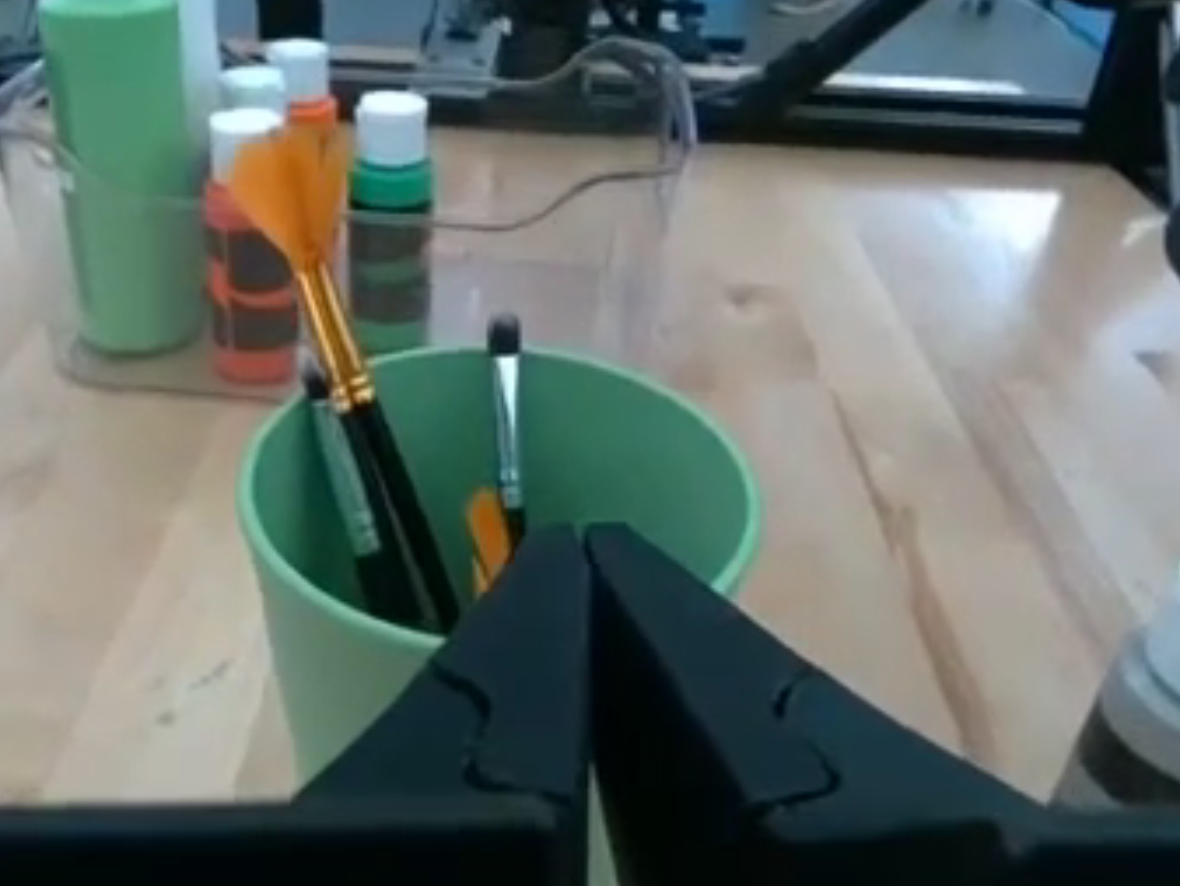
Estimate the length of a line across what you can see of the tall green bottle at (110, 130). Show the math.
Real span ≈ 4.7 cm
Opposite edges: (58, 137), (187, 120)
Span in pixels = sqrt((187 - 58)^2 + (137 - 120)^2) = 130 px
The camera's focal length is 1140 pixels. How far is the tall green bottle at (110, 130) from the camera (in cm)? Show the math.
Distance = focal length * real span / span in pixels = 1140 * 4.7 / 130 = 41.2 cm
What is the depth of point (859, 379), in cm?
46.9
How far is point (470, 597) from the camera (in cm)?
23.7
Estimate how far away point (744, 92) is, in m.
0.715
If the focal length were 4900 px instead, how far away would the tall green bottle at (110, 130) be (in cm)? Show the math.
Distance = focal length * real span / span in pixels = 4900 * 4.7 / 130 = 177.2 cm
